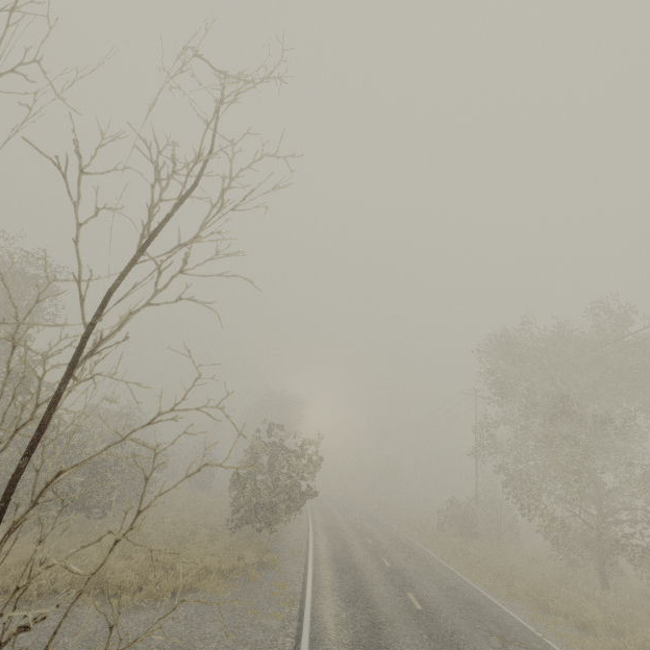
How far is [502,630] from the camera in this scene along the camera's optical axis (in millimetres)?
10211

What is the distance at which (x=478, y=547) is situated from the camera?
23000mm

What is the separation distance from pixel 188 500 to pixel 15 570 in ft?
59.1

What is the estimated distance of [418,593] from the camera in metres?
12.4

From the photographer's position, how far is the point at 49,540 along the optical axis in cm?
1288

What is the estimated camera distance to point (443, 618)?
34.1ft

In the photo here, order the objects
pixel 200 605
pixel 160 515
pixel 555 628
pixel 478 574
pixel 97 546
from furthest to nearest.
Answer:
pixel 160 515 > pixel 478 574 > pixel 97 546 > pixel 555 628 > pixel 200 605

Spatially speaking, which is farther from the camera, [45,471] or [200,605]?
[45,471]

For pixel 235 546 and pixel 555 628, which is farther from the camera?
pixel 235 546

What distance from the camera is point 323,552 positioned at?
16.7 metres

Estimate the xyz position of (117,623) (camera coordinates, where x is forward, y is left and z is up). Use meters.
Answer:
(2.60, 1.63, -2.34)

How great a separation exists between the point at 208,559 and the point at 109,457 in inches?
333

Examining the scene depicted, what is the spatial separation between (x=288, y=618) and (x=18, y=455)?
550 inches

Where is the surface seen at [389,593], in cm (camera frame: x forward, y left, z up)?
(1195, -227, -960)

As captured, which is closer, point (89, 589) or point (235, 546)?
point (89, 589)

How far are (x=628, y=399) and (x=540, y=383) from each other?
14.4 ft

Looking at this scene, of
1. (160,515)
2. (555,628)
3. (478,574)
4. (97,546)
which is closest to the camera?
(555,628)

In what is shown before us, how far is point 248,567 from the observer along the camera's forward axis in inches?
509

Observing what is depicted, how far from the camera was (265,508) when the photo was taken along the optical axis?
54.7 ft

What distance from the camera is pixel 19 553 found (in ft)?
34.0

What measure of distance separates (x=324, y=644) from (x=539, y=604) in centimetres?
1102

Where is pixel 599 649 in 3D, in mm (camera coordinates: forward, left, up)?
(10442, -8476, -10065)
